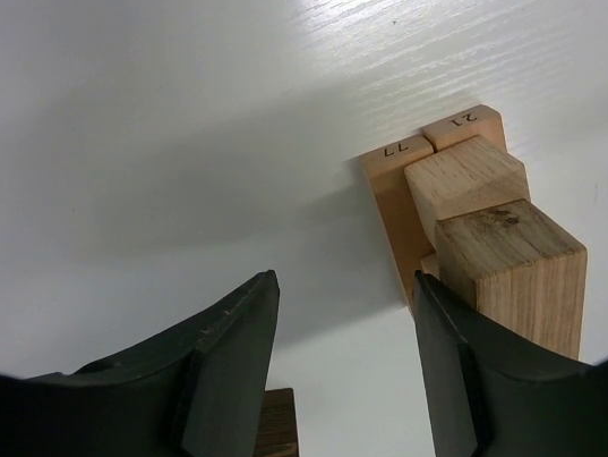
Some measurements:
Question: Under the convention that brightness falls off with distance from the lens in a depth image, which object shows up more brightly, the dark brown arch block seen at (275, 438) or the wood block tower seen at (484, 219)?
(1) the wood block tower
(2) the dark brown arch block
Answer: (1)

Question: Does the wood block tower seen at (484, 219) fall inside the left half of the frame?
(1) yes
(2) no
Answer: (2)

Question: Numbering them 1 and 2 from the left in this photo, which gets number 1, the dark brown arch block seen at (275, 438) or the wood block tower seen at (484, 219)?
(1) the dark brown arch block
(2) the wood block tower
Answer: (1)

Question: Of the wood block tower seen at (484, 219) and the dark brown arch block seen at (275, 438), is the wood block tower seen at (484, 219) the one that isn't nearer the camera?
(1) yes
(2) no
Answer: (2)

